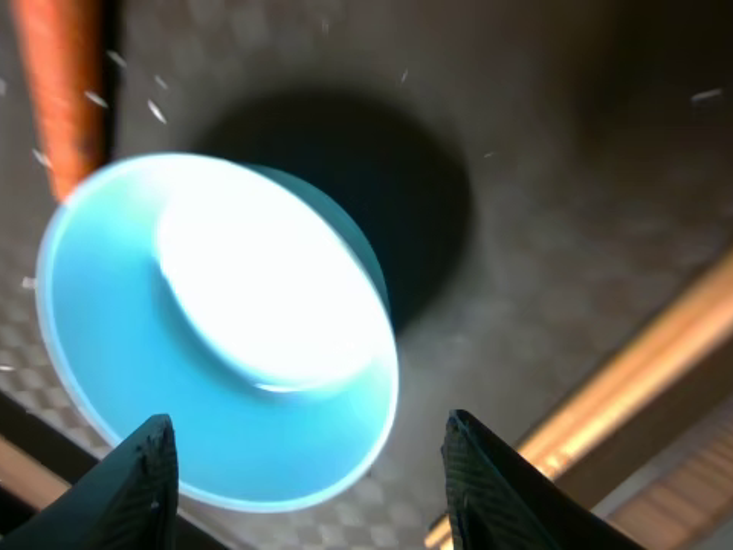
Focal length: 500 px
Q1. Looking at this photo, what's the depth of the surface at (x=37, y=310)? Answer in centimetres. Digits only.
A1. 22.1

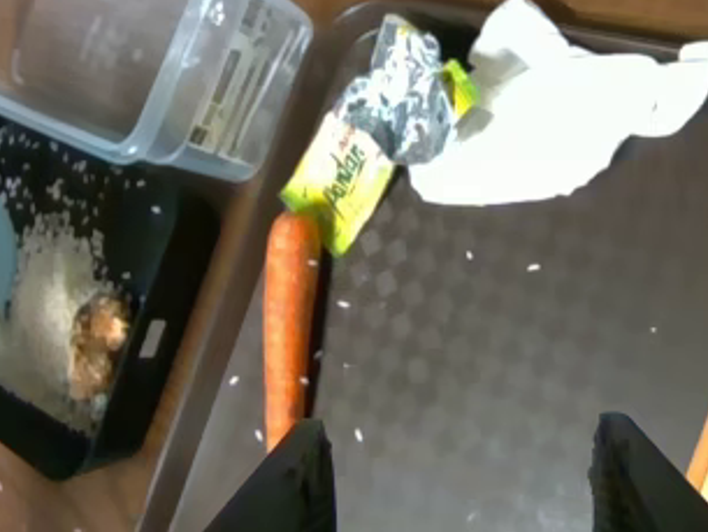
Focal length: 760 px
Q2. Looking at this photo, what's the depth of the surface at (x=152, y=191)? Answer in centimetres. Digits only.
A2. 51.6

